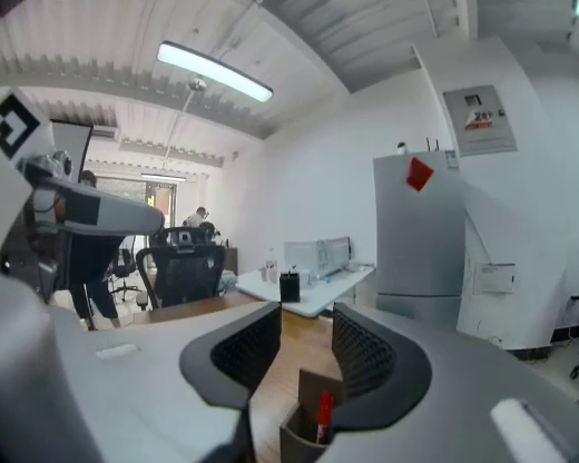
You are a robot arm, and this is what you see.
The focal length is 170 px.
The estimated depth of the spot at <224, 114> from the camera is 7.3 feet.
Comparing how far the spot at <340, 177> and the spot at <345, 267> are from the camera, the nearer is the spot at <345, 267>.
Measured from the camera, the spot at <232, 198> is 11.6 feet away.
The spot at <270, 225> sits 8.5 feet from the camera.
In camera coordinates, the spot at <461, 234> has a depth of 2.1 feet.
